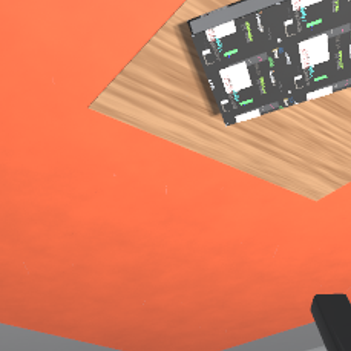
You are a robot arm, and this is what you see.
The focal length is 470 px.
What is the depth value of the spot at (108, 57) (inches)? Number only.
14.6
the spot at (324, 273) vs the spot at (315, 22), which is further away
spot at (324, 273)
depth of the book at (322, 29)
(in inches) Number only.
14.2
